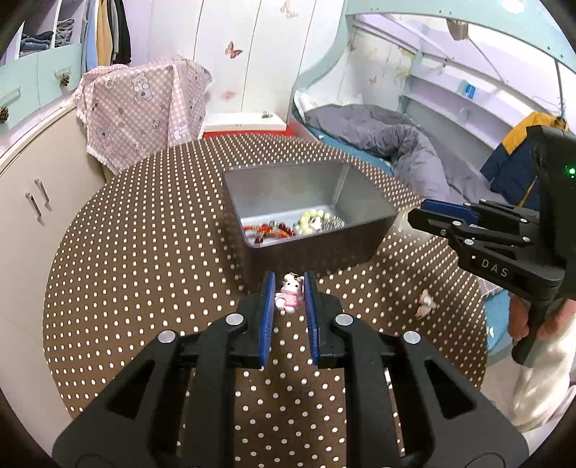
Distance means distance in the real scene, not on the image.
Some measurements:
Going straight from pixel (205, 274) to pixel (230, 108) covers 63.9 inches.
The photo places pixel (205, 274) at a depth of 7.3 inches.
Between pixel (322, 260) and pixel (420, 202), the more distant from the lens is pixel (420, 202).
distance from pixel (224, 46) to pixel (322, 260) is roughly 64.1 inches
Relative to the camera, pixel (224, 46) sits at a depth of 44.3 inches.
